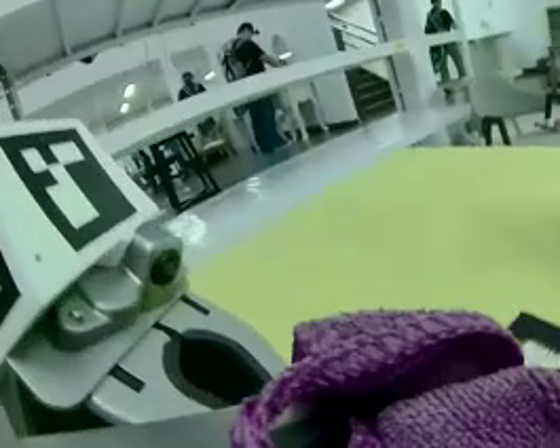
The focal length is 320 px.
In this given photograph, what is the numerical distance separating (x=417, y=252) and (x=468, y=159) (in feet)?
0.854

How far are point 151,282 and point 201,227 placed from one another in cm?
112.1

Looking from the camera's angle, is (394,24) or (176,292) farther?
(394,24)

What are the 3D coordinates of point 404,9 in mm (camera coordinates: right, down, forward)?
(662, -1370, 1690)

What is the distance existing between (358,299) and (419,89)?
2024 millimetres

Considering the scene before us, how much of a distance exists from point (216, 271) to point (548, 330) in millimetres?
446

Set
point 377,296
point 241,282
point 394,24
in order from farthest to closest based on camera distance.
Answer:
point 394,24 > point 241,282 > point 377,296

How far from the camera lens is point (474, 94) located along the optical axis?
124.6cm

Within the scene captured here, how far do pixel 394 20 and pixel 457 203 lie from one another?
193.3 centimetres

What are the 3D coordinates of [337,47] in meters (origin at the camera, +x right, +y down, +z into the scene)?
(0.583, -2.279, 3.865)

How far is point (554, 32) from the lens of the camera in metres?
3.007

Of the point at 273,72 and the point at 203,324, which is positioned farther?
the point at 273,72

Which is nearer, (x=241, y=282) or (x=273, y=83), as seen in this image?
(x=241, y=282)

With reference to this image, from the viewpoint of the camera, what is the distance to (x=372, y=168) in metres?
0.619

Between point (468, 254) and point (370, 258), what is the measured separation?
10.9cm

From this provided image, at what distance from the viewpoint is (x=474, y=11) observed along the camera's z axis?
12.765 feet

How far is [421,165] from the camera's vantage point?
1.690 ft

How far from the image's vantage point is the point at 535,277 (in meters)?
0.192

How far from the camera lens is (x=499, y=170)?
37.2 cm

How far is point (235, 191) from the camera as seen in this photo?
154.5cm

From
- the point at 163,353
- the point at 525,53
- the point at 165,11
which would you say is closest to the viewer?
the point at 163,353

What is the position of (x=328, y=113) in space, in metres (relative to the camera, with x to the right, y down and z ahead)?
(0.609, -1.566, 4.443)

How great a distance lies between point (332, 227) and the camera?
454 millimetres
